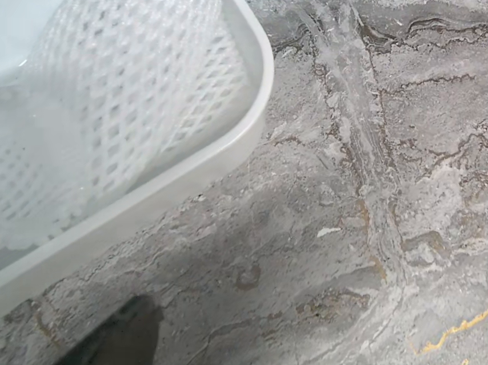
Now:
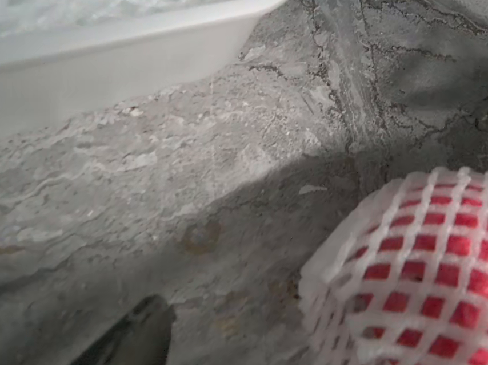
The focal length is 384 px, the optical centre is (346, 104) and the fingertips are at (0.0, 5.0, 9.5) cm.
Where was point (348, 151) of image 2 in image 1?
[359, 194]
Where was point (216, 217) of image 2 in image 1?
[257, 262]
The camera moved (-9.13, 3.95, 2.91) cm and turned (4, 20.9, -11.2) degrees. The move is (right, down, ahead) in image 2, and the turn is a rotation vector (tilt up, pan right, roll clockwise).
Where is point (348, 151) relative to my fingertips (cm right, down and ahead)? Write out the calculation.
Same point in image 1: (359, 194)
Lens distortion: small
With the camera's turn undone = (359, 194) rotated by (-4, -20.9, 11.2) degrees = (191, 216)
Shift in x = 191 - 348 = -157 px
Pixels from centre = 191 - 346 = -155 px
Depth = (focal length × move right - pixels from centre × move ahead) / shift = (384 × (-9.13) - (-155) × 2.91) / (-157) = (-3505.92 - (-451.05)) / (-157) = -3054.87 / (-157) = 19.5 cm
Right of the camera = (x - centre x) × depth / focal length = (348 - 346) × 19.5 / 384 = 0.1 cm
Down from the camera = (y - centre y) × depth / focal length = (151 - 104) × 19.5 / 384 = 2.4 cm
From the fingertips = (right, down, depth) - fingertips = (0.1, 2.4, 19.5) - (0.0, 5.0, 9.5) = (0.1, -2.6, 10.0) cm
Between the fingers? no
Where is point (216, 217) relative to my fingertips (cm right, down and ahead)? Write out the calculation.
Same point in image 1: (257, 262)
Lens distortion: small
With the camera's turn undone = (257, 262) rotated by (-4, -20.9, 11.2) degrees = (39, 288)
Shift in x = 39 - 216 = -177 px
Pixels from centre = 39 - 346 = -307 px
Depth = (focal length × move right - pixels from centre × move ahead) / shift = (384 × (-9.13) - (-307) × 2.91) / (-177) = (-3505.92 - (-893.37)) / (-177) = -2612.55 / (-177) = 14.8 cm
Right of the camera ≈ -5.0 cm
Down from the camera ≈ 4.1 cm
From the fingertips = (right, down, depth) - fingertips = (-5.0, 4.1, 14.8) - (0.0, 5.0, 9.5) = (-5.0, -0.9, 5.3) cm
Between the fingers? no
